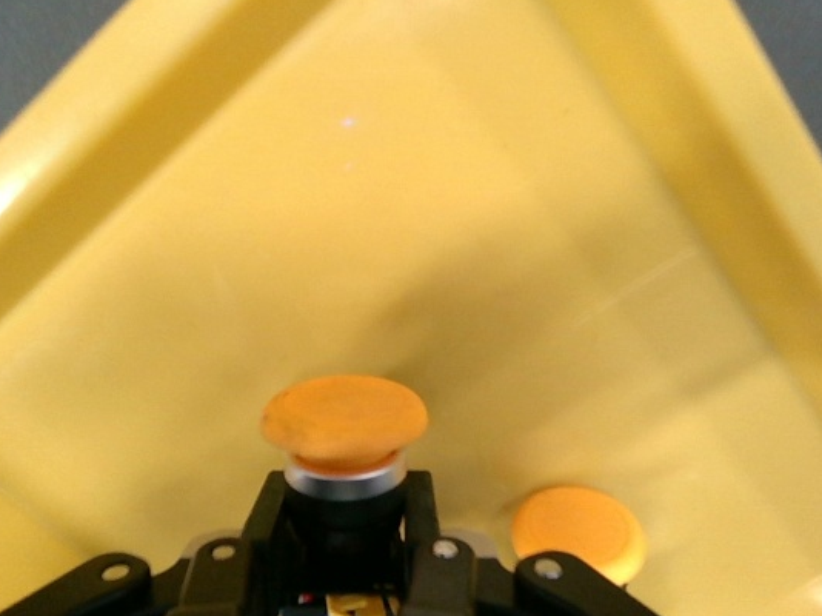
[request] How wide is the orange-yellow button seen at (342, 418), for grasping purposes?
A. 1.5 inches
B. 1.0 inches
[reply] A.
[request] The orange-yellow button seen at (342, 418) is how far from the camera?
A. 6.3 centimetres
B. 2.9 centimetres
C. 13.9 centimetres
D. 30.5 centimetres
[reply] C.
